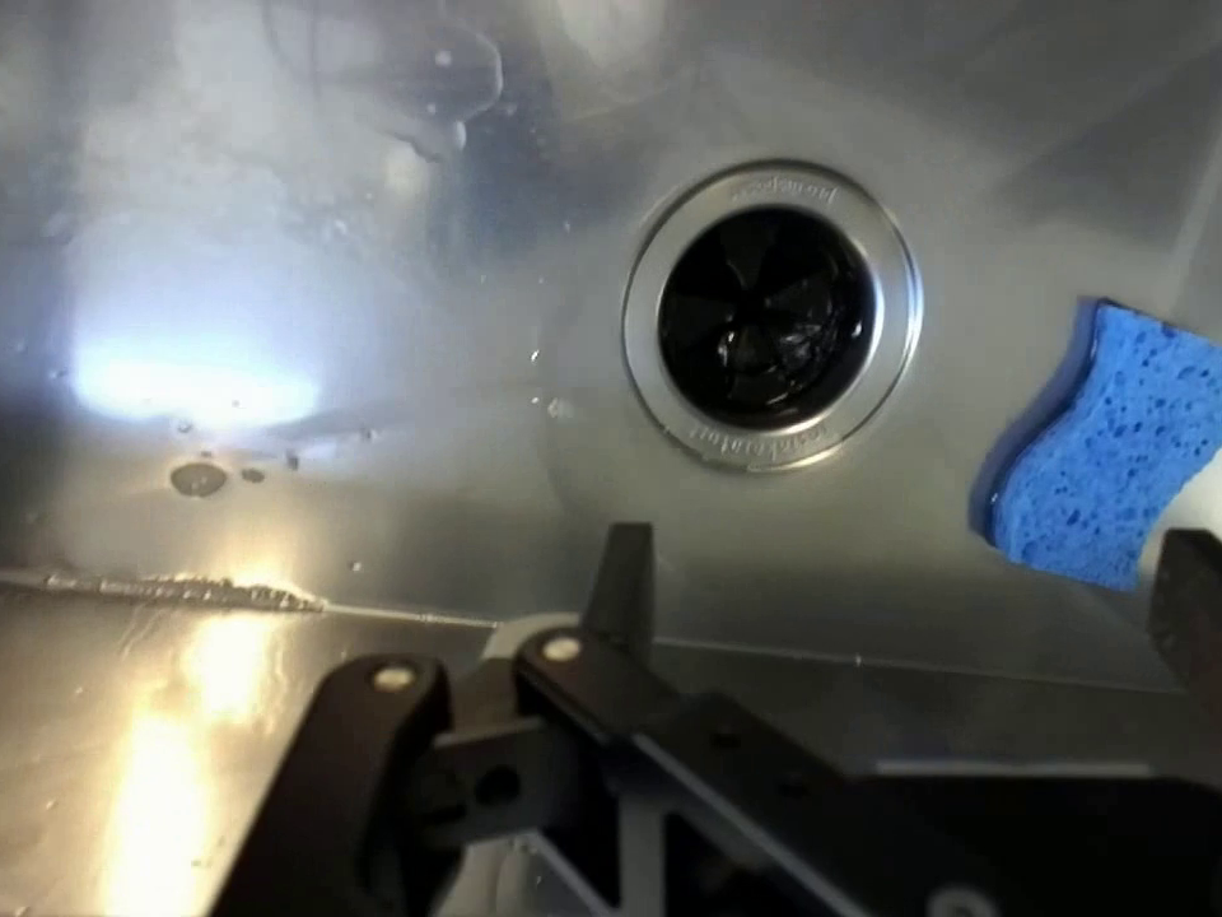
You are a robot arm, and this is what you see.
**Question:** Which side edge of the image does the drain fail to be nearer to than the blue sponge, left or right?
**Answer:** right

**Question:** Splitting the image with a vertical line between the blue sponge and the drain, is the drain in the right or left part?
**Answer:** left

